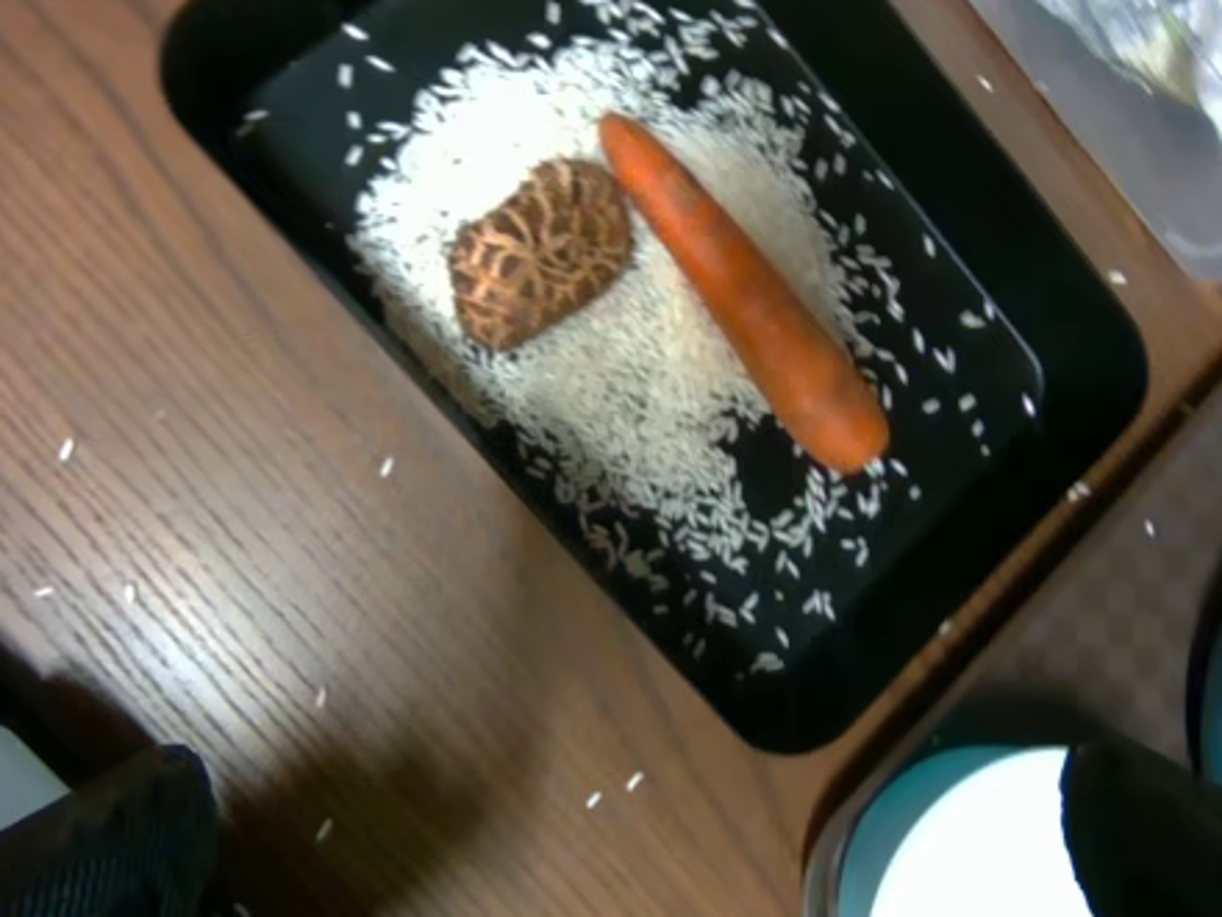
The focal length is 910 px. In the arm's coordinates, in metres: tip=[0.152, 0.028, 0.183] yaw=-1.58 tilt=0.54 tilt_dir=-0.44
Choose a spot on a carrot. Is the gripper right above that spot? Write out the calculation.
Carrot: pixel (795, 362)
Spot straight below the gripper: (485, 594)
Offset right in the image ≈ 0.089 m
Offset up in the image ≈ 0.073 m
Image right, in the arm's axes = (cos(yaw), sin(yaw)) = (cos(-1.58), sin(-1.58)) = (-0.009, -1.000)
Image up, in the arm's axes = (-sin(yaw), cos(yaw)) = (1.000, -0.009)
Move = offset right × image right + offset up × image up = 0.089 × (-0.009, -1.000) + 0.073 × (1.000, -0.009) = (0.072, -0.090) m
Target = tip + move = (0.152, 0.028) + (0.072, -0.090) = (0.224, -0.062) m
Length of the move = √(0.072² + (-0.090)²) = 0.115 m
Lined up (within 0.02 m)? 0.115 ≥ 0.02, so no
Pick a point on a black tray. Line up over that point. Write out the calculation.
Black tray: pixel (259, 43)
Spot straight below the gripper: (485, 594)
Offset right in the image ≈ -0.068 m
Offset up in the image ≈ 0.161 m
Image right, in the arm's axes = (cos(yaw), sin(yaw)) = (cos(-1.58), sin(-1.58)) = (-0.009, -1.000)
Image up, in the arm's axes = (-sin(yaw), cos(yaw)) = (1.000, -0.009)
Move = offset right × image right + offset up × image up = -0.068 × (-0.009, -1.000) + 0.161 × (1.000, -0.009) = (0.162, 0.067) m
Target = tip + move = (0.152, 0.028) + (0.162, 0.067) = (0.314, 0.095) m
Length of the move = √(0.162² + 0.067²) = 0.175 m
Lined up to begin with (within 0.02 m)? 0.175 ≥ 0.02, so no
